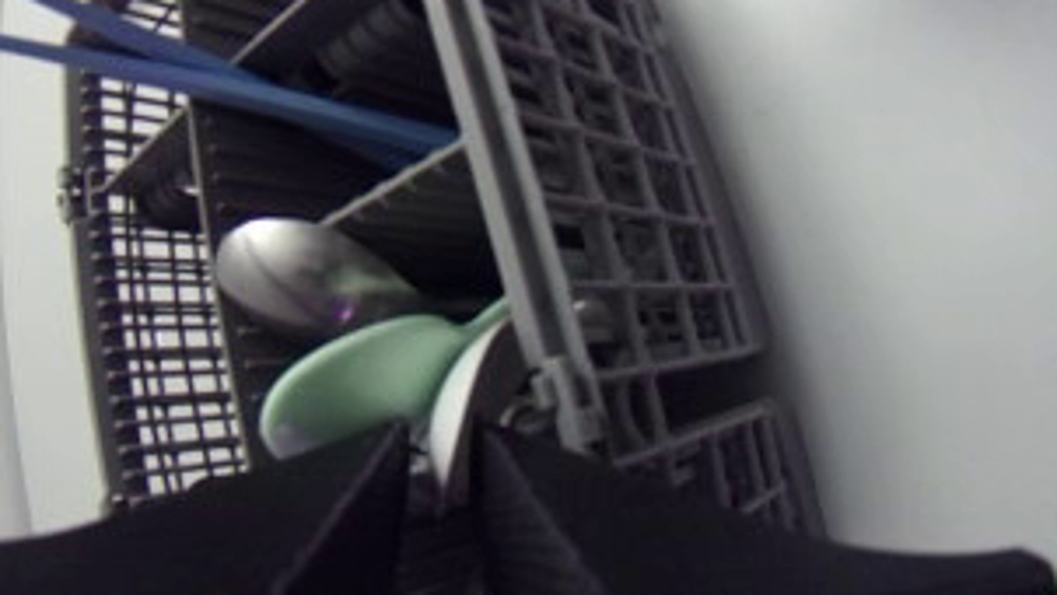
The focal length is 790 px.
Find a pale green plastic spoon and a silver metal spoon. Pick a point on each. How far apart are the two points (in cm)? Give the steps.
Pale green plastic spoon: at (351, 393), depth ≈ 11.0 cm
Silver metal spoon: at (316, 271), depth ≈ 15.5 cm
Gap in the image plane ≈ 1.9 cm
Depth gap = 15.5 - 11.0 = 4.5 cm
Straight-line distance = √(gap in the image plane² + depth gap²) = √(1.9² + 4.5²) = 4.9 cm
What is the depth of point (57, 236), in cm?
51.6
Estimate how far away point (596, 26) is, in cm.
16.4
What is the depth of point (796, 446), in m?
0.184
